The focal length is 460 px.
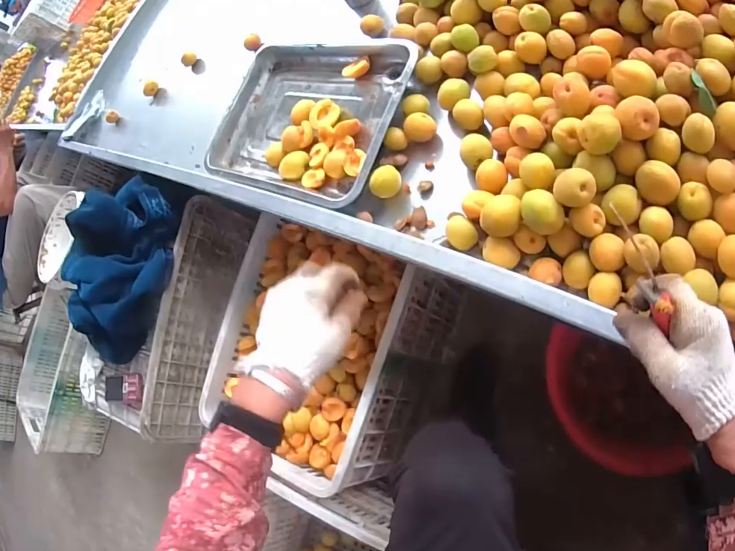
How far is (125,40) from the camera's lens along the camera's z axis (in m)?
1.26

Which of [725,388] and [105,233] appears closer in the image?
[725,388]

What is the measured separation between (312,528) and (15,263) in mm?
1350

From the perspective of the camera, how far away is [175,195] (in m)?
0.85

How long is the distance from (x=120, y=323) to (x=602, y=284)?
30.25 inches

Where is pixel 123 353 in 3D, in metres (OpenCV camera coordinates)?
(-0.493, 0.146, 0.821)

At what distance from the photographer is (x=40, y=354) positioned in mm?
1355

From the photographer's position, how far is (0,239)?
1.25m

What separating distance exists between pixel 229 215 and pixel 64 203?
2.416ft

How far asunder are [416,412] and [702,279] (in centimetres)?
60.2

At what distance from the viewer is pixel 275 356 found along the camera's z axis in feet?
1.26

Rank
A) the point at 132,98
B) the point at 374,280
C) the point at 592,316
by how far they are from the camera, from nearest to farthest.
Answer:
1. the point at 592,316
2. the point at 374,280
3. the point at 132,98

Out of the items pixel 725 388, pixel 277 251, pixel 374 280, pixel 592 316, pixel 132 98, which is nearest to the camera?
pixel 725 388

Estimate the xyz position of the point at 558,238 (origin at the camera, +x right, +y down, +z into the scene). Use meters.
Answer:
(0.196, -0.041, 0.442)

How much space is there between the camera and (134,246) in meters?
0.83

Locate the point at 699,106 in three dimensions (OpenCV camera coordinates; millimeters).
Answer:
(325, -178, 344)

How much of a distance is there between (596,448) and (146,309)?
78.8 cm

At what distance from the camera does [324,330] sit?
394 millimetres

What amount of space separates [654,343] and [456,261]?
0.23 metres

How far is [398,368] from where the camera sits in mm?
740

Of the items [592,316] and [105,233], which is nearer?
[592,316]

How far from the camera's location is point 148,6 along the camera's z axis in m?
1.25

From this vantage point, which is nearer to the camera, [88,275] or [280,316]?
[280,316]
